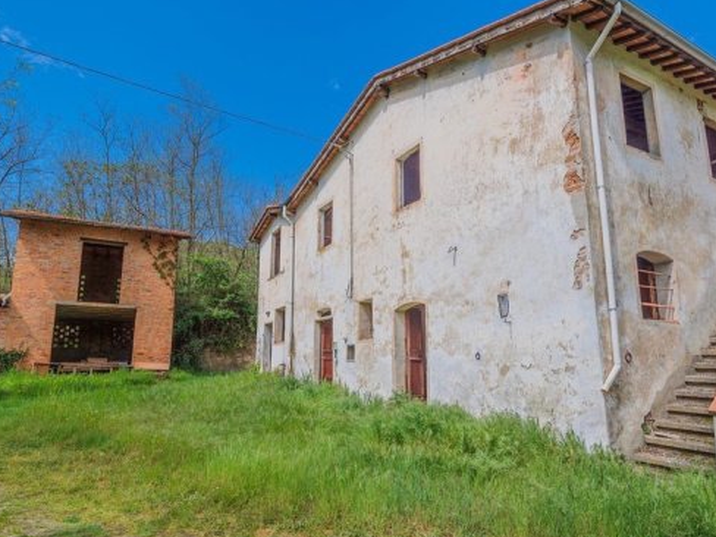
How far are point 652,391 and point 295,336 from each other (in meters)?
10.3

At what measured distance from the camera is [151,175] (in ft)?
79.6

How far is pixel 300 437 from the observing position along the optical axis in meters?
6.65

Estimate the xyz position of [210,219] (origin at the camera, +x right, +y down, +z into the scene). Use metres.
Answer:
(-7.98, -2.61, 25.34)

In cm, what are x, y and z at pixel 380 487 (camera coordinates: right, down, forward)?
(22, 213, 435)

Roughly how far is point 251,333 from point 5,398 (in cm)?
980

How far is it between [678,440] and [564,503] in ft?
8.60

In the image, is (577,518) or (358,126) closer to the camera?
(577,518)

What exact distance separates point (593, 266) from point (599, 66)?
326 centimetres

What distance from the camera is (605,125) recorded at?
676 cm

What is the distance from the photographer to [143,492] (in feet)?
15.7

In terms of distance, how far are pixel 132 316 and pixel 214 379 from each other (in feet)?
16.8

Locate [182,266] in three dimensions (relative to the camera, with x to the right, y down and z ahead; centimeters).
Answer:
(-851, -5, 2263)

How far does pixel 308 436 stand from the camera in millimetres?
6728

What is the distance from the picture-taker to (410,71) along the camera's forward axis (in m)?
9.58

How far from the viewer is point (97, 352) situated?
19860 millimetres

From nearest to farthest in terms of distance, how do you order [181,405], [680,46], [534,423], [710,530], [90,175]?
[710,530] → [534,423] → [680,46] → [181,405] → [90,175]

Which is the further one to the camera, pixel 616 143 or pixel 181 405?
pixel 181 405

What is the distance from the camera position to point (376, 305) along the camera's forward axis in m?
10.1

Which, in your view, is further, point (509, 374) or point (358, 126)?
point (358, 126)

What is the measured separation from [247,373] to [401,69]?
1033 centimetres

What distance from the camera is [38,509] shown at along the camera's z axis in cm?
441

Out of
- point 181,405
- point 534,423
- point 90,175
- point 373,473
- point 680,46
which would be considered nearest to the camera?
point 373,473
